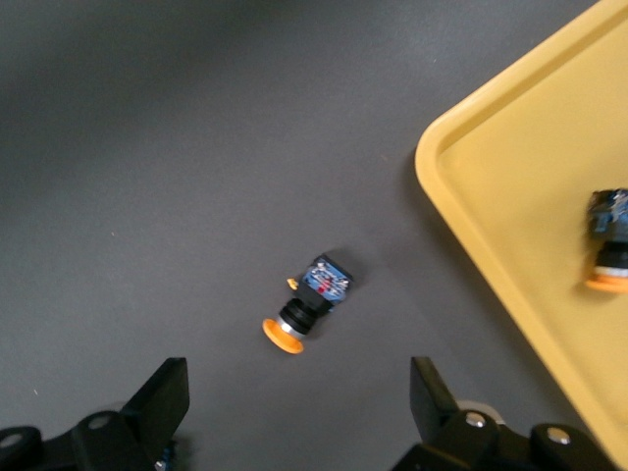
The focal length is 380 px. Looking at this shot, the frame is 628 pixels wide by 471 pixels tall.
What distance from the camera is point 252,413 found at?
0.337 metres

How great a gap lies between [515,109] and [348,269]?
0.611ft

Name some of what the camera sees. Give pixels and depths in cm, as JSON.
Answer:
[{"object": "yellow tray", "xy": [521, 186], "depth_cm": 30.7}]

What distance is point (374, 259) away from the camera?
32.0 centimetres

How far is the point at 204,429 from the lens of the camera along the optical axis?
1.117 feet

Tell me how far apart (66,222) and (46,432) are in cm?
19.6

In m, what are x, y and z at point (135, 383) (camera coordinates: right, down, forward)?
(-0.163, 0.132, 0.339)

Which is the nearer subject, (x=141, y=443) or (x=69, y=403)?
(x=141, y=443)

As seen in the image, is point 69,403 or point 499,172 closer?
point 499,172

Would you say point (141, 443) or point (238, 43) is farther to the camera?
point (238, 43)

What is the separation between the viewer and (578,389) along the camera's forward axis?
0.292m

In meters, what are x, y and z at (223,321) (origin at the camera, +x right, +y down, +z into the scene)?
(-0.081, 0.074, 0.331)

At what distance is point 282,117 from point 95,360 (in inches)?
10.70

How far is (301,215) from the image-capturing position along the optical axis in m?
0.319

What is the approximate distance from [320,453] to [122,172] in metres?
0.302

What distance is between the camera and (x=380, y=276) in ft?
1.053

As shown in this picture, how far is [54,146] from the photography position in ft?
1.060

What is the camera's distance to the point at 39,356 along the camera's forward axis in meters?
0.341
